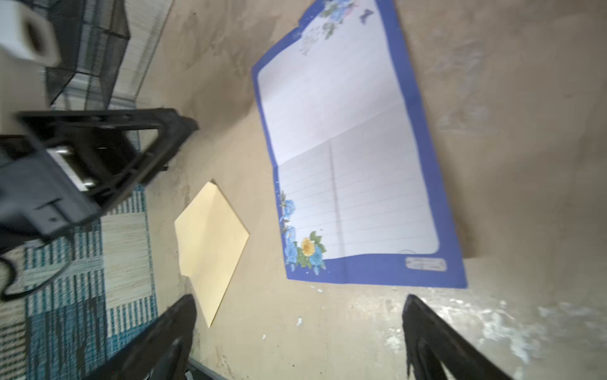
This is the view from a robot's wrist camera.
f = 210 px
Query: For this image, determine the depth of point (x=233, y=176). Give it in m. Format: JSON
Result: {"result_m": 0.333}
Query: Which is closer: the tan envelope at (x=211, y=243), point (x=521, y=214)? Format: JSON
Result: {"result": "point (x=521, y=214)"}
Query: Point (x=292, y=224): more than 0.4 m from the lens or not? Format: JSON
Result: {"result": false}
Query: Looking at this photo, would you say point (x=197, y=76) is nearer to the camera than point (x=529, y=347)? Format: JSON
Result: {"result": false}
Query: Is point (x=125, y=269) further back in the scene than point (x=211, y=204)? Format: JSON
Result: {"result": true}
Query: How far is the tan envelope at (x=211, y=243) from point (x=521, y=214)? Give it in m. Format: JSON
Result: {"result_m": 0.401}
